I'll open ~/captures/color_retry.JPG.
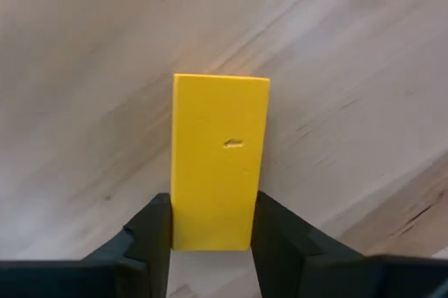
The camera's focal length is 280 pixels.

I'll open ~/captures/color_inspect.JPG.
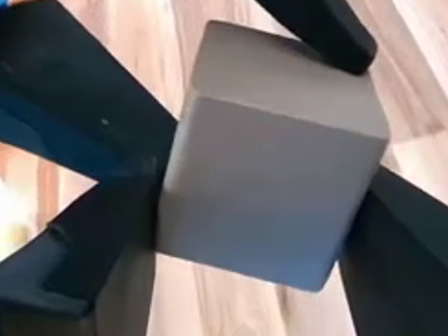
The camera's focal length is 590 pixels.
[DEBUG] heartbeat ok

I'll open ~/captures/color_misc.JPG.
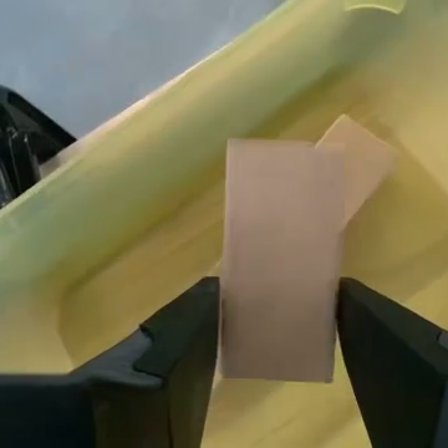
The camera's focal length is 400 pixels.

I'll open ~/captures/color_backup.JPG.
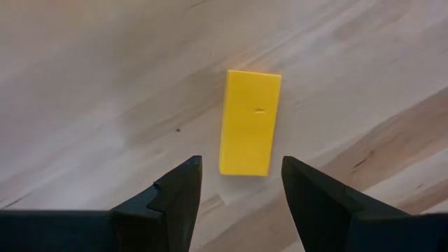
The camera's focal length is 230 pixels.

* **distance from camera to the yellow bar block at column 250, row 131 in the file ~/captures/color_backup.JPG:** 12.9 centimetres
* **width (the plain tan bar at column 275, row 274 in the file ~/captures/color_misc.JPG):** 2.9 centimetres
